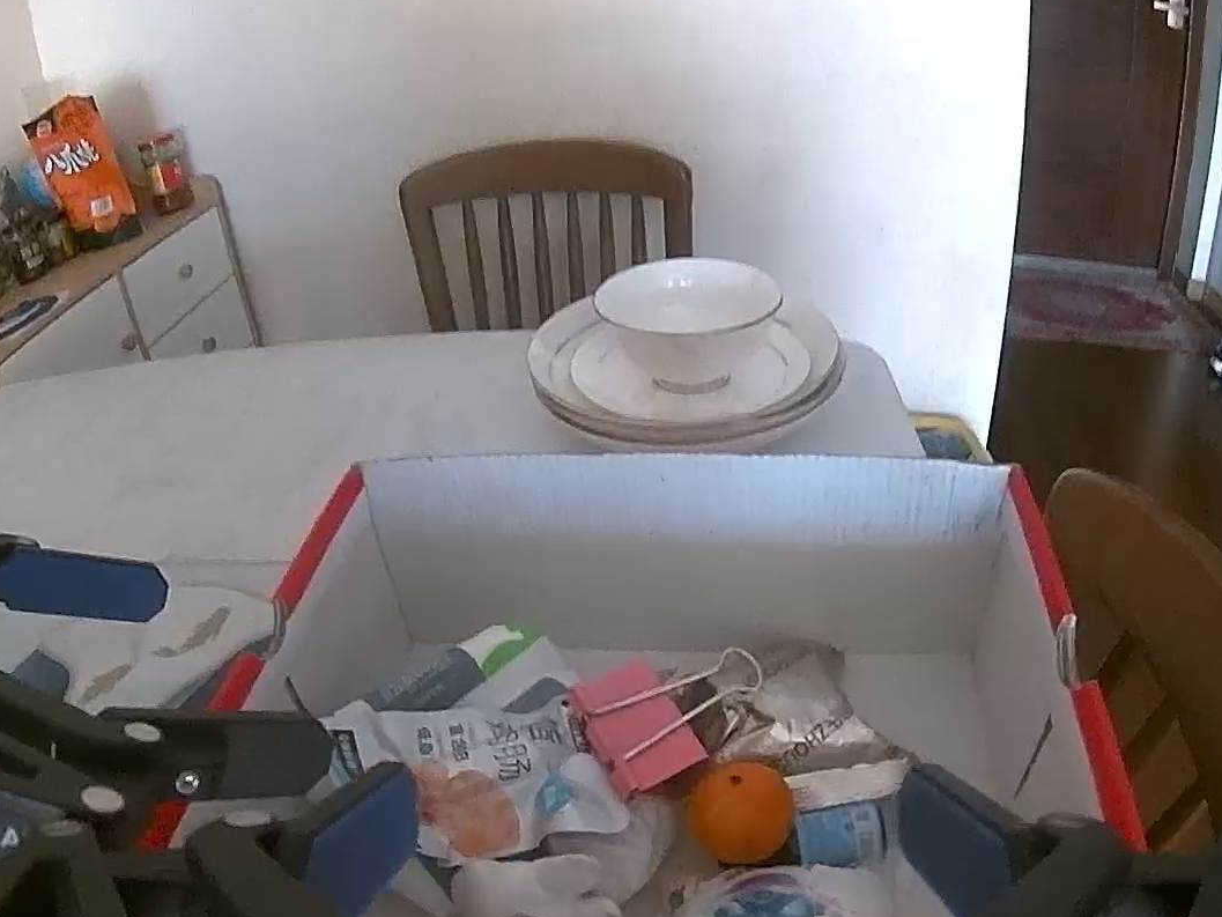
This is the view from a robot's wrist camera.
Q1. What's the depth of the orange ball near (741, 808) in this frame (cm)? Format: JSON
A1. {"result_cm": 27.8}

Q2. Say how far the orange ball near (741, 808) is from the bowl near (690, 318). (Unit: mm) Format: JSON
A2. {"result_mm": 336}

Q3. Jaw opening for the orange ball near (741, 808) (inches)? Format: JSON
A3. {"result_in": 1.4}

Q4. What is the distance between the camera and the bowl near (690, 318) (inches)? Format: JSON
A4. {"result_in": 20.3}

